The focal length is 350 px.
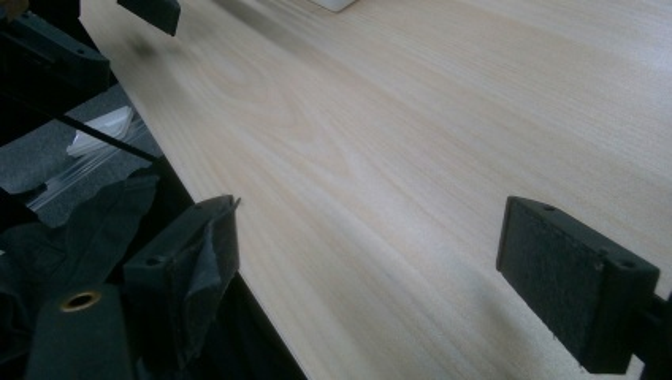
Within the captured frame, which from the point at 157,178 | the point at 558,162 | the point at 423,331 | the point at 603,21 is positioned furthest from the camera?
the point at 157,178

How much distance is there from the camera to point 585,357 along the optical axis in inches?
2.63

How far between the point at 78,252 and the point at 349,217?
0.243 meters

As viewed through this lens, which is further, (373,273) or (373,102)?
(373,102)

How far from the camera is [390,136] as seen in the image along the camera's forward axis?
164 millimetres

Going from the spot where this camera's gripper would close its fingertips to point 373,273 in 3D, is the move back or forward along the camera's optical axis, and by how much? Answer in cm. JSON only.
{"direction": "forward", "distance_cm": 1.8}

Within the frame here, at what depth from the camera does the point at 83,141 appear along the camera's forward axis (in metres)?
1.251

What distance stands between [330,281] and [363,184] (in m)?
0.045

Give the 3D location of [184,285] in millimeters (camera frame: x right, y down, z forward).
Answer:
(-29, 18, 66)

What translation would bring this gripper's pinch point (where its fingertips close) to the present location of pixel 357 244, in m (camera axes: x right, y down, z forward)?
(0.000, 0.016, 0.026)

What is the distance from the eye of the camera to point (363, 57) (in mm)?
200

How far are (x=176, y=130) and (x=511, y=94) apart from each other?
7.19 inches

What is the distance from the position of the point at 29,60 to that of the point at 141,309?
0.632 feet

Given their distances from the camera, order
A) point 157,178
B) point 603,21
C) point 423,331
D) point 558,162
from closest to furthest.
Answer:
point 423,331
point 558,162
point 603,21
point 157,178

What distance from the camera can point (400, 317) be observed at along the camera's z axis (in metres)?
0.120

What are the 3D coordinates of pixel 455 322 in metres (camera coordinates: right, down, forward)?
(0.040, 0.044, 0.115)

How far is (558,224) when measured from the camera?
0.075m

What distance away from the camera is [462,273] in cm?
12.3

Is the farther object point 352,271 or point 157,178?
point 157,178

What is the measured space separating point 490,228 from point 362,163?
61 millimetres

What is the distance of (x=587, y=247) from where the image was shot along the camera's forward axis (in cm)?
6.6

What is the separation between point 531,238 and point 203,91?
20.4cm

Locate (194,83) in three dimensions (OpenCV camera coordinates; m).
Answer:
(-0.093, -0.070, 0.227)

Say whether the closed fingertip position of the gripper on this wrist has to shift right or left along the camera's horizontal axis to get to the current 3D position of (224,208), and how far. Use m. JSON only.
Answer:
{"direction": "left", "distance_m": 0.036}

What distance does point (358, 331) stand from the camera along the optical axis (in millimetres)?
121

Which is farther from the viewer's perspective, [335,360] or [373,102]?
[373,102]

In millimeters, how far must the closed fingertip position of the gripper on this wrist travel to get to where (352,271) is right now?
33
